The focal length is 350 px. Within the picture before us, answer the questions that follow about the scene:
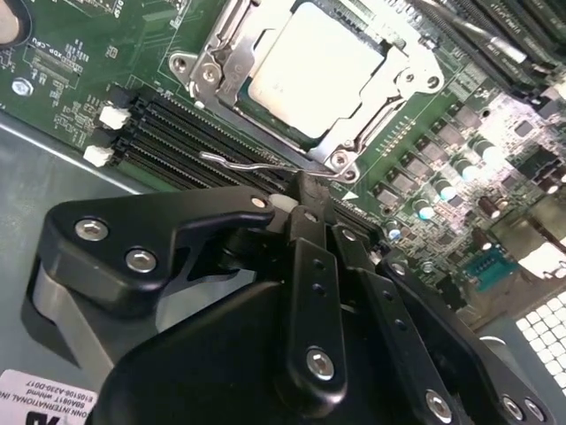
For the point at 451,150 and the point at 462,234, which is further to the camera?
the point at 462,234

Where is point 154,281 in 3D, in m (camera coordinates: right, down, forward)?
(-0.025, 0.014, 0.068)

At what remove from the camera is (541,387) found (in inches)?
6.60

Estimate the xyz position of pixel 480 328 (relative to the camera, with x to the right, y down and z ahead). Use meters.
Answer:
(0.118, 0.069, 0.205)

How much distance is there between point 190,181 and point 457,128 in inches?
5.23

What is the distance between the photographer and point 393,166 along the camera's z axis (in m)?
0.178

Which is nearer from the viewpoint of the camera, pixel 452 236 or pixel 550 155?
pixel 550 155

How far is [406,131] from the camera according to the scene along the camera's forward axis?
168mm

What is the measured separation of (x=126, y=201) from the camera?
0.084 meters

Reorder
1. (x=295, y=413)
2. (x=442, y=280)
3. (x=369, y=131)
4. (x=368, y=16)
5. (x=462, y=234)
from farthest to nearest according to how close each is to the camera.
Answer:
(x=442, y=280) → (x=462, y=234) → (x=369, y=131) → (x=368, y=16) → (x=295, y=413)

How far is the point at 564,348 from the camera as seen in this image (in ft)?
0.551

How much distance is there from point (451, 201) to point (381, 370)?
14.1 centimetres

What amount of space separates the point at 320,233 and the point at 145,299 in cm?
6.2

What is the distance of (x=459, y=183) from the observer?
0.607ft

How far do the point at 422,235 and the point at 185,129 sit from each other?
0.144 m

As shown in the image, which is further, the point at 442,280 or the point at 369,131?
the point at 442,280

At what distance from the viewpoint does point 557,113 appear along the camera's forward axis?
0.539 feet

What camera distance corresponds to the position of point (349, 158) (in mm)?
169

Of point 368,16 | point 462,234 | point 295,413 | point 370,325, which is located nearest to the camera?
point 295,413

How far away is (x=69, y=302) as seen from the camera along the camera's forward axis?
0.222ft

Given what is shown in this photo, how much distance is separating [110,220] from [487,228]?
20.1 cm

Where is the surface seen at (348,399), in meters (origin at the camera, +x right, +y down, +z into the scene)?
(0.013, 0.036, 0.066)

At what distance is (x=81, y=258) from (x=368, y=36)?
0.131 meters
